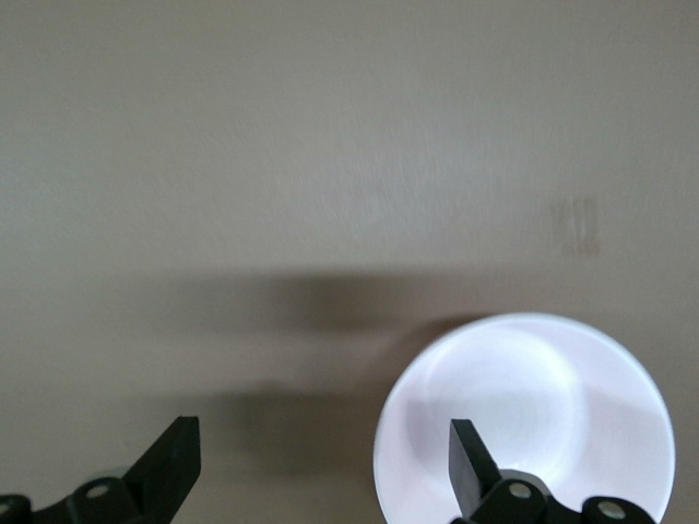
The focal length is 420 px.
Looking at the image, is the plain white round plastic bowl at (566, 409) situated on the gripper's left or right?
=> Right.
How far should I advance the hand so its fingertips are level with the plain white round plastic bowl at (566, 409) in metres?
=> 0.04 m.
